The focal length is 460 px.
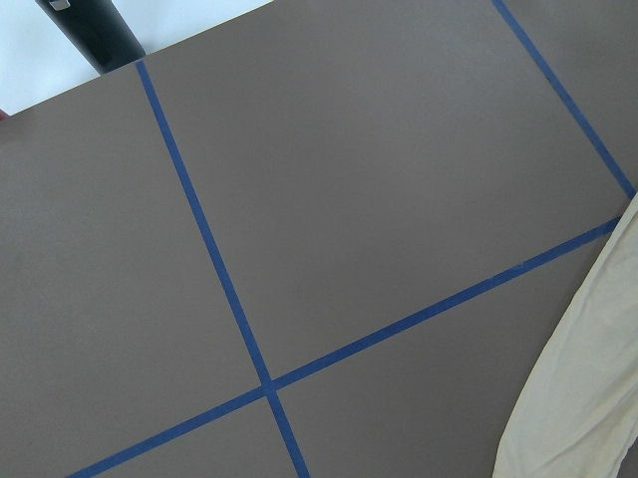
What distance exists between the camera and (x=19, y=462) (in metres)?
0.436

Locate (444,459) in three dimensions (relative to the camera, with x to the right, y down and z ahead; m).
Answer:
(0.111, 0.195, 0.412)

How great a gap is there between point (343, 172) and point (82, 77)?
0.402m

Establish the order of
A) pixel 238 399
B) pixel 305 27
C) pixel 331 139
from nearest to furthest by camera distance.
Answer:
pixel 238 399 → pixel 331 139 → pixel 305 27

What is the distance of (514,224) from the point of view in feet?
1.507

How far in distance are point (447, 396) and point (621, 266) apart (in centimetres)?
20.8

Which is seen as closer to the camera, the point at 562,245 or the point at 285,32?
the point at 562,245

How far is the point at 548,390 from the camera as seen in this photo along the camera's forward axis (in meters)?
0.413

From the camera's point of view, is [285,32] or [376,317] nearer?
[376,317]

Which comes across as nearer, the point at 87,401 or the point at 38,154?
the point at 87,401

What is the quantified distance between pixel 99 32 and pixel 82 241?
27.1 centimetres

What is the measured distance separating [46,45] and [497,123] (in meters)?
0.608

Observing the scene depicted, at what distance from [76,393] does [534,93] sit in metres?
0.560

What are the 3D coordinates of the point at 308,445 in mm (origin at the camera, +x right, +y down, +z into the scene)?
(-10, 187, 423)

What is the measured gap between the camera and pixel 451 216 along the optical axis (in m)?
0.466

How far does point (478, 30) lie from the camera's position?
0.517 m

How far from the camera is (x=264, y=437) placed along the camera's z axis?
0.427 meters

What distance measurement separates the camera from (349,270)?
0.460 m

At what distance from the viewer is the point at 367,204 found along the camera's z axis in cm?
47.6

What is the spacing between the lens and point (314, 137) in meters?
0.499

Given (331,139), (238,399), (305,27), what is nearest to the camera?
(238,399)

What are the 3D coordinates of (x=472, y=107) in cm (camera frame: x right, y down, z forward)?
(16.3, -14.3, 49.4)

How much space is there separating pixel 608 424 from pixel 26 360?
0.549m
